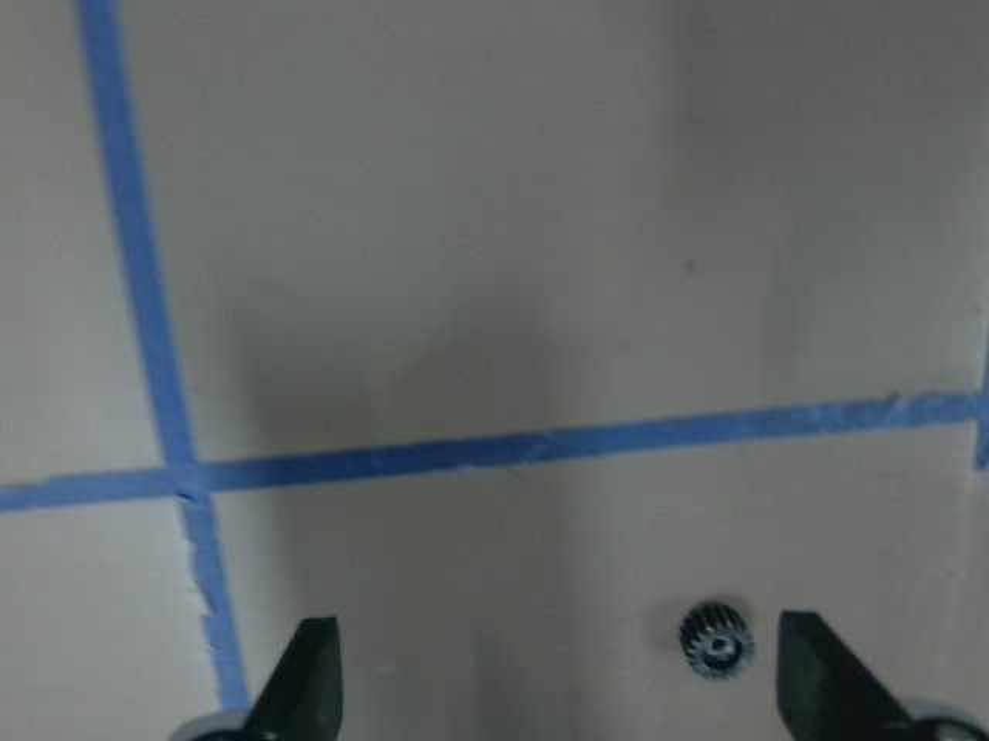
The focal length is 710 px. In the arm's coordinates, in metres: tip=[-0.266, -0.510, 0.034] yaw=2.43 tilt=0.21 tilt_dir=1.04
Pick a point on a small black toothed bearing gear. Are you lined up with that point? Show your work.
Small black toothed bearing gear: at (716, 639)
Going straight down, the gripper lands at: (534, 516)
Gap right in the image ≈ 0.056 m
Gap up in the image ≈ -0.044 m
Image right, in the arm's axes = (cos(yaw), sin(yaw)) = (cos(2.43), sin(2.43)) = (-0.757, 0.653)
Image up, in the arm's axes = (-sin(yaw), cos(yaw)) = (-0.653, -0.757)
Move = gap right × image right + gap up × image up = 0.056 × (-0.757, 0.653) + (-0.044) × (-0.653, -0.757) = (-0.014, 0.070) m
Goal = tip + move = (-0.266, -0.510) + (-0.014, 0.070) = (-0.280, -0.440) m
Length of the move = √((-0.014)² + 0.070²) = 0.071 m
Lined up (within 0.02 m)? 0.071 ≥ 0.02, so no
